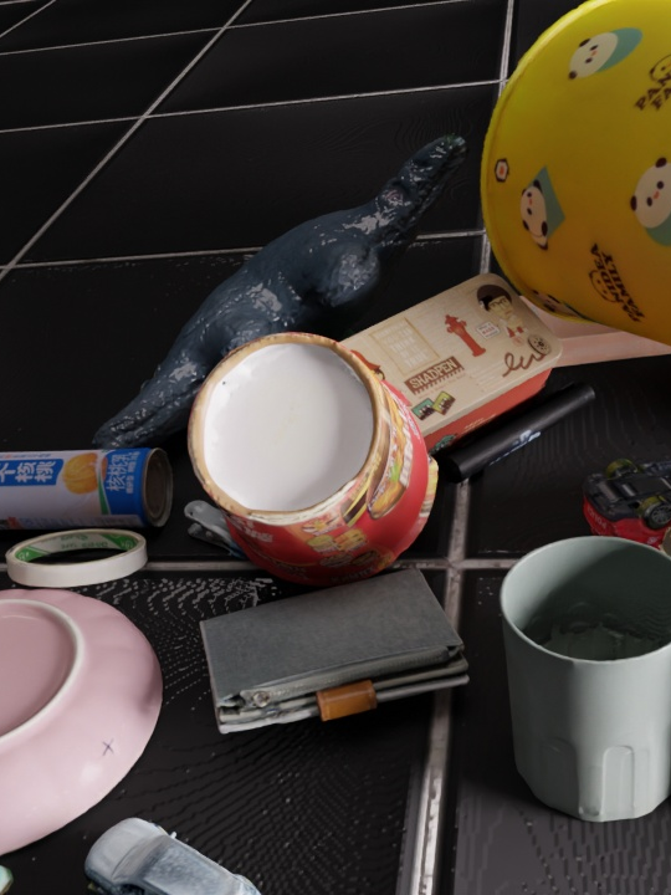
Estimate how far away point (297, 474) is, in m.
0.60
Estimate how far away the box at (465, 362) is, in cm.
78.4
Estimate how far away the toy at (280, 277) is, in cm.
86.0
